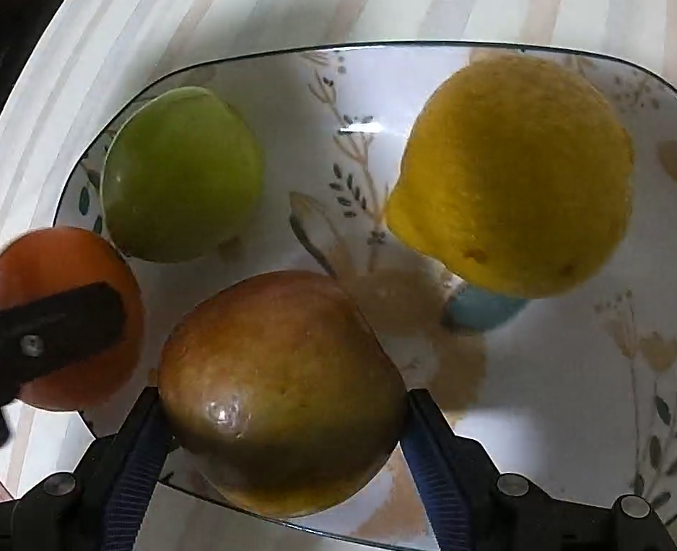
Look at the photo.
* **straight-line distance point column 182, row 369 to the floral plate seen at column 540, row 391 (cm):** 10.7
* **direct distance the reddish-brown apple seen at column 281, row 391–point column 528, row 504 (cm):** 5.3
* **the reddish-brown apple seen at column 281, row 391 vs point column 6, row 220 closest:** reddish-brown apple seen at column 281, row 391
